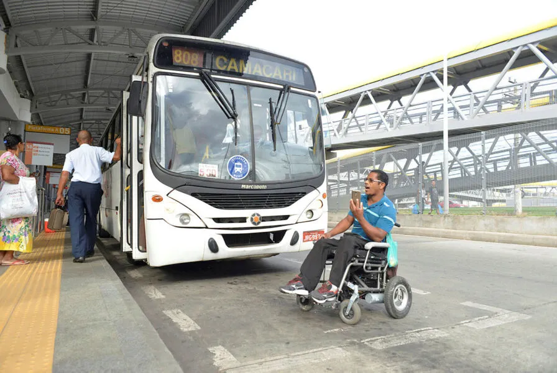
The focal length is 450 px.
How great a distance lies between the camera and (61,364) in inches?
102

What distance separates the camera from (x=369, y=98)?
26.0 metres

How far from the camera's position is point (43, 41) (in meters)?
15.1

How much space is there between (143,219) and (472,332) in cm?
379

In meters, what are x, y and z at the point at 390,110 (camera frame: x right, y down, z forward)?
(5.91, -4.03, 23.81)

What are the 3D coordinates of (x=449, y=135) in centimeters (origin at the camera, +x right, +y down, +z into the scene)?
(858, -255, 2259)

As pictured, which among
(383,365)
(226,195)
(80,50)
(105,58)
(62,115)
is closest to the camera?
(383,365)

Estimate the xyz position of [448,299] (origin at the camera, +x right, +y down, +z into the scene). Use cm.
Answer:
(187, 124, 495)

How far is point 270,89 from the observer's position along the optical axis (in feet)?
20.2

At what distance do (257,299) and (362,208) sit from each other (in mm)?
1617

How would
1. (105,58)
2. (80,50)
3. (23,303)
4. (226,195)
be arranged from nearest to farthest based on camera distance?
(23,303) → (226,195) → (80,50) → (105,58)

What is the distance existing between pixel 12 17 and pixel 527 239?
49.9 feet

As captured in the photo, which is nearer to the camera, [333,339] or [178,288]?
[333,339]

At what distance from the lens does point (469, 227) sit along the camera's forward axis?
13109 mm

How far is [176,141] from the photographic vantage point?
17.6ft

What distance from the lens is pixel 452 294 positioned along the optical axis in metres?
5.21

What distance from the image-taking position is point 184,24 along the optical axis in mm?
13867

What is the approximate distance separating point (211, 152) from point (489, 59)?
1992 centimetres

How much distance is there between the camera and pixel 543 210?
463 inches

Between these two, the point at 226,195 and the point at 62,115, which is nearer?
the point at 226,195

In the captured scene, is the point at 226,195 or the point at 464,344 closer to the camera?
the point at 464,344

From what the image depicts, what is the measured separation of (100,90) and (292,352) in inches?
783

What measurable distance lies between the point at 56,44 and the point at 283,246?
483 inches
